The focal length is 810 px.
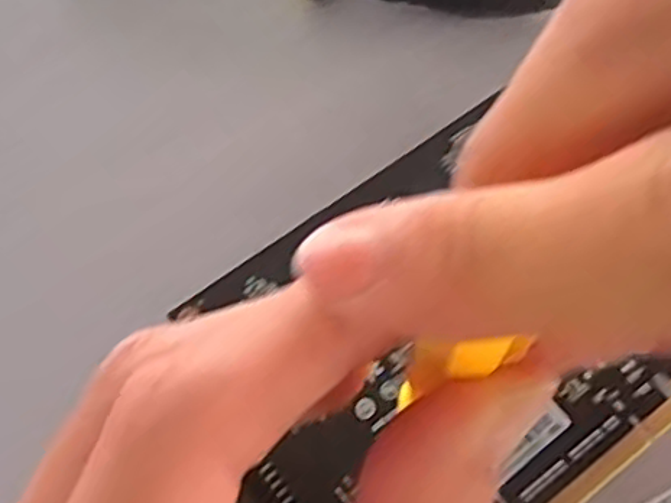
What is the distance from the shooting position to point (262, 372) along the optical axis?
0.095m

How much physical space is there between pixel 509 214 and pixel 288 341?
0.030 meters

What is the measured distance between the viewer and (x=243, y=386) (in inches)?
3.70

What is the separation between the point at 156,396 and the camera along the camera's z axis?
9.2 centimetres

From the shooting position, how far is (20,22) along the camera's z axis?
0.323m

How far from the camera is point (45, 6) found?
12.80 inches

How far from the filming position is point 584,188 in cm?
8.6

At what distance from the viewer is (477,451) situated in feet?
0.355

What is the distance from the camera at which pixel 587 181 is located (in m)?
0.086

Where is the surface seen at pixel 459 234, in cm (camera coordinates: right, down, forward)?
(1.4, -0.2, 9.0)

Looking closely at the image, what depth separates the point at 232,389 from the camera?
9.4 cm

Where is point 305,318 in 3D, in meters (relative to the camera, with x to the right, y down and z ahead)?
(-0.004, 0.008, 0.097)

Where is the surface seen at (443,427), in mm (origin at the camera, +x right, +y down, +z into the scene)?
(14, 23, 108)
